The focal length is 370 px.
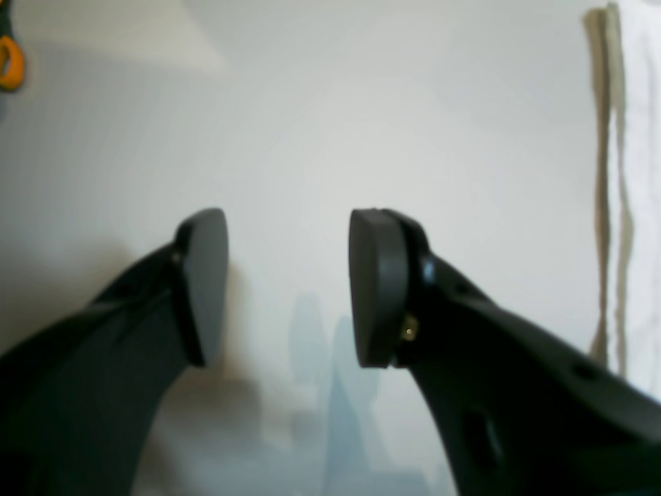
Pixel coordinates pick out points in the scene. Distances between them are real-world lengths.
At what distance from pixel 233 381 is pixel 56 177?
0.239m

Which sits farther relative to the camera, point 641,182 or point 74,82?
point 74,82

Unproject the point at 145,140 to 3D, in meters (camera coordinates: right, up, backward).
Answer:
(-0.143, 0.082, -0.277)

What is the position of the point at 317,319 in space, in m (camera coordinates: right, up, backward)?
(-0.008, -0.041, -0.214)

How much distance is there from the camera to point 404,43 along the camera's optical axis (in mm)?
230

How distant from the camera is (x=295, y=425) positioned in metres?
0.207

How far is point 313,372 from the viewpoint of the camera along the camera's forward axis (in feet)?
0.686

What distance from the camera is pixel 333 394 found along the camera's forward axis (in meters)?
0.204

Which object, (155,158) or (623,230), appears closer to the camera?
(623,230)

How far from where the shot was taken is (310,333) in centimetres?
21.3

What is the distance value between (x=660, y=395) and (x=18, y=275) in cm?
42.4

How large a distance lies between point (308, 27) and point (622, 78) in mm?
180

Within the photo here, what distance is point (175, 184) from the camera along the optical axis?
26.1 cm

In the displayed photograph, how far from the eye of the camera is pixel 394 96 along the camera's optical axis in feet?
0.740

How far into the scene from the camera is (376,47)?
0.235 m

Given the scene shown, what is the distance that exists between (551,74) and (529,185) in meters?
0.060

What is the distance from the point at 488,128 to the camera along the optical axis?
0.678ft

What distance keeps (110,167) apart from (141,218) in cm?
5.7

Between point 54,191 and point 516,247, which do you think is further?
point 54,191

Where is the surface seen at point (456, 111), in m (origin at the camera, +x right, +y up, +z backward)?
(0.068, 0.075, -0.213)

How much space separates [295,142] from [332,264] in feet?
0.275
